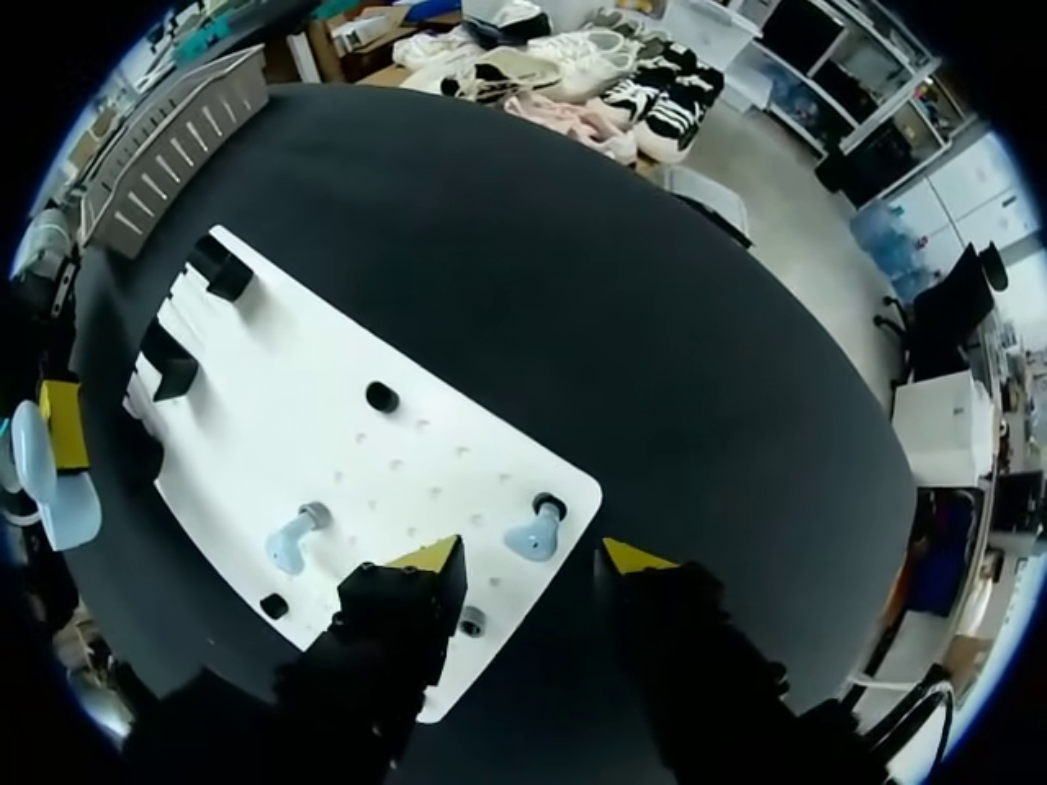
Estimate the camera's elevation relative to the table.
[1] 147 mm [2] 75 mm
[1]
